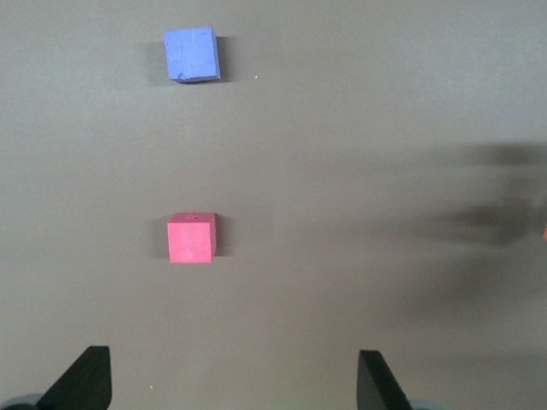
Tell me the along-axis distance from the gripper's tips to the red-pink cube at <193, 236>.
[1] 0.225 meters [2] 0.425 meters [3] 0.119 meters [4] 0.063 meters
2
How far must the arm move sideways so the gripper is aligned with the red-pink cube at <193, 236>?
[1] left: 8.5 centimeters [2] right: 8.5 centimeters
1
